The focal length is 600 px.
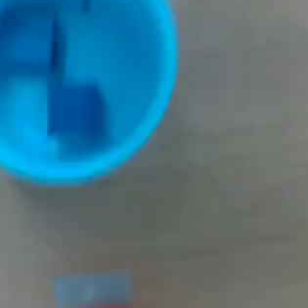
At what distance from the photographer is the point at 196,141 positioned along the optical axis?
0.34 metres

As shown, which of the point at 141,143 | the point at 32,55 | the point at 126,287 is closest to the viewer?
the point at 141,143

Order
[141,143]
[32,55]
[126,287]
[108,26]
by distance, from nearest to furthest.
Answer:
[141,143] < [32,55] < [108,26] < [126,287]

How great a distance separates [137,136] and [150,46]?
0.148 feet

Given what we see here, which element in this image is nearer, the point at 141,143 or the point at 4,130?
the point at 141,143

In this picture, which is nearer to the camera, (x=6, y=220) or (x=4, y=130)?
(x=4, y=130)

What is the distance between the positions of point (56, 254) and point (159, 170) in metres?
0.08

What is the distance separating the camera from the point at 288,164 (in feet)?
1.13

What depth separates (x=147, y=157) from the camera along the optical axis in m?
0.34

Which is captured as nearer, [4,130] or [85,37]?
[4,130]

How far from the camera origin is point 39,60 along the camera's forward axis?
0.963 feet

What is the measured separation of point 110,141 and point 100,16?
0.07m

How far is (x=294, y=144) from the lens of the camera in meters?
0.34

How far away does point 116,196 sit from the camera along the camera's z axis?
0.34m

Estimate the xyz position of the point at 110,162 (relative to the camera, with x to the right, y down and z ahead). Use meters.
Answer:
(-0.019, 0.004, 0.260)

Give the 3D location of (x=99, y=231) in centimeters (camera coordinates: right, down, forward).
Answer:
(-3.1, 4.4, 33.9)

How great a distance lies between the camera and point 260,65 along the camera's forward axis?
337 mm

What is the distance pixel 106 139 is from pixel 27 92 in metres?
0.05

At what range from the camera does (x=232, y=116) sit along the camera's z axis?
1.112ft

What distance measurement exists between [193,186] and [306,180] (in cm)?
6.3

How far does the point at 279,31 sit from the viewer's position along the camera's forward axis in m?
0.34

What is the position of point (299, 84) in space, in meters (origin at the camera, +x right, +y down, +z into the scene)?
(0.079, -0.037, 0.340)

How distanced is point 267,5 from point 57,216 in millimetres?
162
